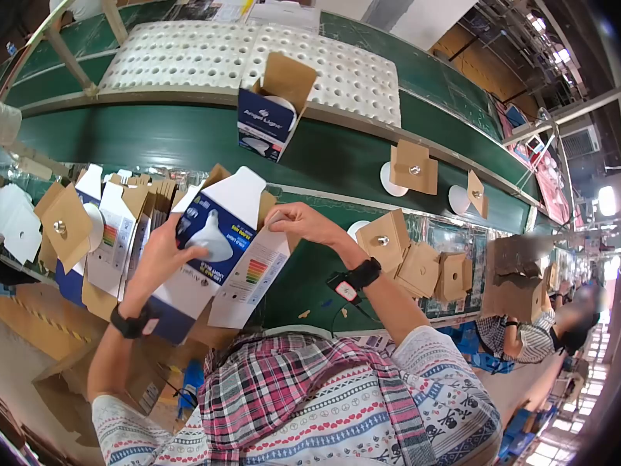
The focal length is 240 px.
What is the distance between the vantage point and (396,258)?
2.056 feet

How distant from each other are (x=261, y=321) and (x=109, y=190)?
0.52 metres

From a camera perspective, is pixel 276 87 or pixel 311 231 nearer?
pixel 311 231

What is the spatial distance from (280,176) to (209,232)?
334 mm

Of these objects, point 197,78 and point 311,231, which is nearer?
point 311,231

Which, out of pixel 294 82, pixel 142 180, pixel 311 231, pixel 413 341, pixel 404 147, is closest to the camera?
pixel 413 341

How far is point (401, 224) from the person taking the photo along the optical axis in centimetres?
63.4

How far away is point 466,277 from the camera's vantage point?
0.74 m

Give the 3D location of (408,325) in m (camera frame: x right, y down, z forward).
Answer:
(0.168, 0.157, 0.361)

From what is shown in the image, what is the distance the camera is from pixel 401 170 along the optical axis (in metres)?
0.64

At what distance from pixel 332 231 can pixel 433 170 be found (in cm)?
46.3

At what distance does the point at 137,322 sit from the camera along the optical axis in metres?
0.27

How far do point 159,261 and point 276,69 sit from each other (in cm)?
44.4

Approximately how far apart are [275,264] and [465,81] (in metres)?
1.44

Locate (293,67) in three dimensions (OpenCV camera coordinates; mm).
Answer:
(-31, -354, 421)

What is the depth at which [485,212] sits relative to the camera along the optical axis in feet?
2.43

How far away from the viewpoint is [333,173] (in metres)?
0.69

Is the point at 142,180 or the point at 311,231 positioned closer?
the point at 311,231

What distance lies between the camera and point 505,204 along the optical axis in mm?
931

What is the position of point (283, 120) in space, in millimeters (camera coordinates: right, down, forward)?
(-51, -219, 430)

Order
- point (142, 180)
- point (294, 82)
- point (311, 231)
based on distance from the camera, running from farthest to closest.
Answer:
point (142, 180), point (294, 82), point (311, 231)

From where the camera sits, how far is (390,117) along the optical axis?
2.362 ft

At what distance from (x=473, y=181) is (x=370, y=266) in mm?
656
